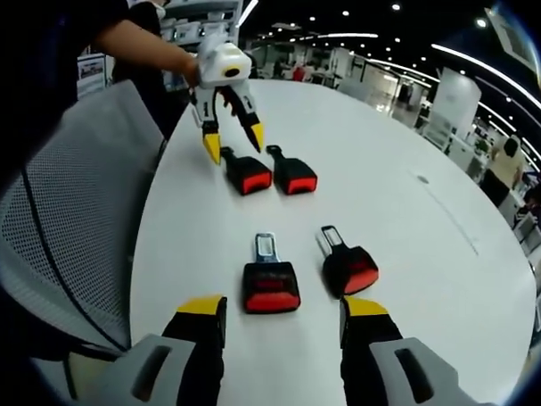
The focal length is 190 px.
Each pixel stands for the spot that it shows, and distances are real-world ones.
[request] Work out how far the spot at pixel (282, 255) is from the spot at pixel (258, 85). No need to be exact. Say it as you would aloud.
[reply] one hundred nineteen centimetres
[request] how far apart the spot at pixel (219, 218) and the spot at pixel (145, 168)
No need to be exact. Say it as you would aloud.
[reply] twenty-three centimetres
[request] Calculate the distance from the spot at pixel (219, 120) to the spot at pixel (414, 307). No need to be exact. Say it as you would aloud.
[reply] sixty centimetres
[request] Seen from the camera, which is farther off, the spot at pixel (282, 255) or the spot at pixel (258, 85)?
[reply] the spot at pixel (258, 85)
